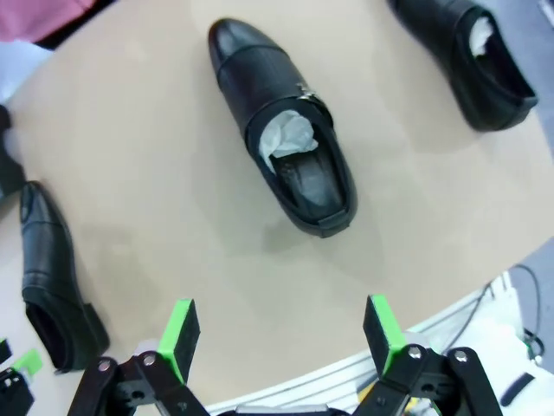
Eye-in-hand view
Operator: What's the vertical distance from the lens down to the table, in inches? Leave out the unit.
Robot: 13.9
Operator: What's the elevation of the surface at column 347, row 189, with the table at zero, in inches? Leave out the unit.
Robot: 3.2
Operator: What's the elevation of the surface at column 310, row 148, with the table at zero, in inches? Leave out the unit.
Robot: 1.5
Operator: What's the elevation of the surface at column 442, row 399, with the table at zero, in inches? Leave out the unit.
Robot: 10.6
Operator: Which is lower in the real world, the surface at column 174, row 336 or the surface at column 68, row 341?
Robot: surface at column 68, row 341
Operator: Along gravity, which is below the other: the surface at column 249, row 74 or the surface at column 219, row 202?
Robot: surface at column 219, row 202
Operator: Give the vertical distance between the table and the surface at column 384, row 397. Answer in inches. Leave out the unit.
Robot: 11.0
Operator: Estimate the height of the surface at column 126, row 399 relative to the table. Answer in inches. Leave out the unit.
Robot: 10.9
